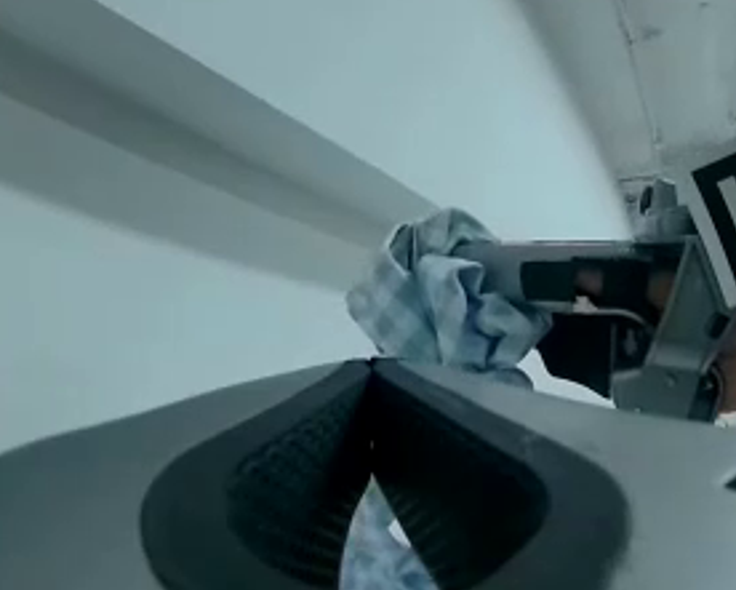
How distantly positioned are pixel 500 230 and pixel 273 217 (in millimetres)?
517

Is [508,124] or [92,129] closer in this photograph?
[92,129]

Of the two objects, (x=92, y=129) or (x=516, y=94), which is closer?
(x=92, y=129)

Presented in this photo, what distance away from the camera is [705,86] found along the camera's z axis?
2395mm

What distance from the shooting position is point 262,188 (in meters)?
0.561

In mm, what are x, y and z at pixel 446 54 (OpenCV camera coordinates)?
(174, -499, 736)

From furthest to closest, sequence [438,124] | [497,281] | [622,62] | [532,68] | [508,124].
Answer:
[622,62], [532,68], [508,124], [438,124], [497,281]

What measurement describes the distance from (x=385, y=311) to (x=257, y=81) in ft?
0.937

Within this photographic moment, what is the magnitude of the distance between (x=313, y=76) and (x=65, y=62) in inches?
11.47

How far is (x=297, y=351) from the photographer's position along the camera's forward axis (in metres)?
0.615

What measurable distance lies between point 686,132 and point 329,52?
4106mm

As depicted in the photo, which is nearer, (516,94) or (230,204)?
(230,204)

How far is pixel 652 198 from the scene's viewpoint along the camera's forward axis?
0.190 metres

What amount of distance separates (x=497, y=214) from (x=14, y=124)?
2.815 feet

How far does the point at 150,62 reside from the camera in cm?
31.8

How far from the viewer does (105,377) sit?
0.405 metres

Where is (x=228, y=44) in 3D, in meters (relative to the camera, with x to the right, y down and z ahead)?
(-0.145, -0.246, 0.337)

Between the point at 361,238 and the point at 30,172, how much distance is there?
527mm

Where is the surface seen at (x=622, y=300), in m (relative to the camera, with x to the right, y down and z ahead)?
(0.126, 0.009, 0.188)

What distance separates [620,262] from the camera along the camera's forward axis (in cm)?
18.2

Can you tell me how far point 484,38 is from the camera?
946 millimetres

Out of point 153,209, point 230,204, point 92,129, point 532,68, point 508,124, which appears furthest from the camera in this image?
point 532,68

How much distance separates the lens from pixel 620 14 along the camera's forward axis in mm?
1665
